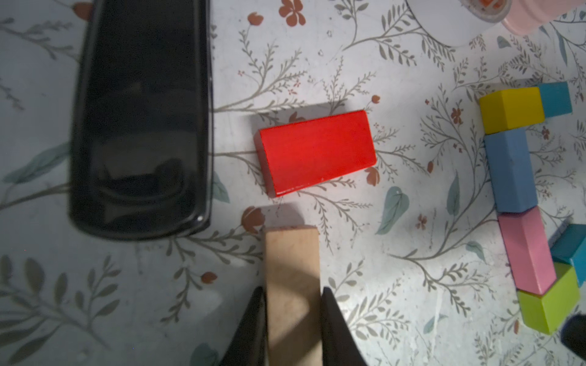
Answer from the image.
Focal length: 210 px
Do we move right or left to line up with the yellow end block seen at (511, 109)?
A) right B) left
A

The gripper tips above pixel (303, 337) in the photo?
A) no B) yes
B

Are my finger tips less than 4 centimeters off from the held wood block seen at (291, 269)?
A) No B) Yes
B

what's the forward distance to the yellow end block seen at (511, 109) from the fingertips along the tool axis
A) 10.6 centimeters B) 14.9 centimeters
A

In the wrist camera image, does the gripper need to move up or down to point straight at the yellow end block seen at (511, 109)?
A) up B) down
A

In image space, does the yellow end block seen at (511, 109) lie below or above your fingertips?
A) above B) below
A

